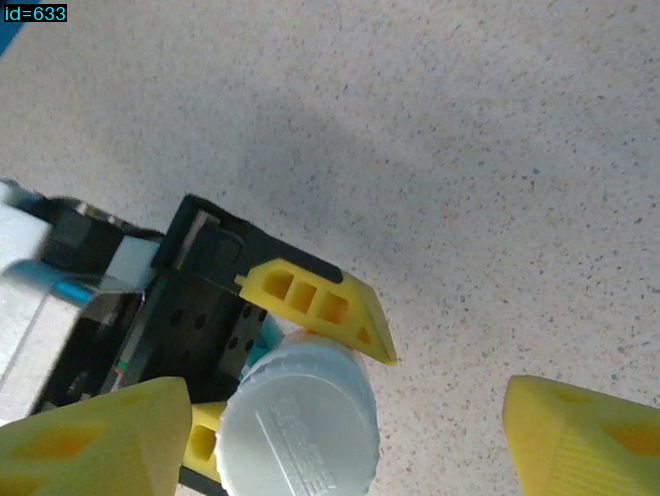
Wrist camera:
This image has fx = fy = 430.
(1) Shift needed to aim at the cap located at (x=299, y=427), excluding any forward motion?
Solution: Left: 1.1 cm and down: 1.7 cm
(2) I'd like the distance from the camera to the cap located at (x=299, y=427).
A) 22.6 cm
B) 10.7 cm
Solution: B
